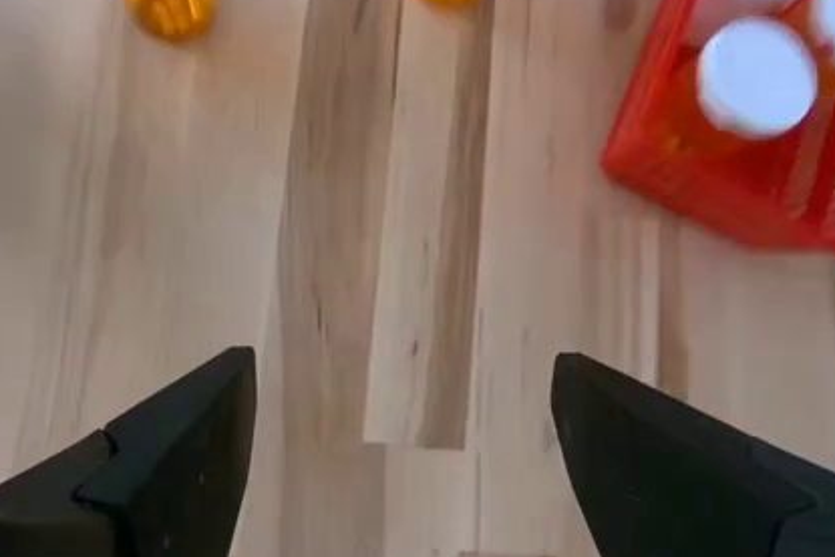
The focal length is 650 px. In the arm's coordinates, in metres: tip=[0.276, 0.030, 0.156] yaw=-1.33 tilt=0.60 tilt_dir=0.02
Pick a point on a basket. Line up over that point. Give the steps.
Basket: at (799, 194)
Where the gripper would land: (324, 412)
Error right in the image: about 0.219 m
Error up in the image: about 0.098 m
Image right, in the arm's axes = (cos(yaw), sin(yaw)) = (cos(-1.33), sin(-1.33)) = (0.238, -0.971)
Image up, in the arm's axes = (-sin(yaw), cos(yaw)) = (0.971, 0.238)
Move = error right * image right + error up * image up = 0.219 * (0.238, -0.971) + 0.098 * (0.971, 0.238) = (0.147, -0.189) m
New position = tip + move = (0.276, 0.030) + (0.147, -0.189) = (0.423, -0.159) m
Distance to move = sqrt(0.147^2 + (-0.189)^2) = 0.239 m
Lined up already (within 0.02 m)? 0.239 >= 0.02, so no
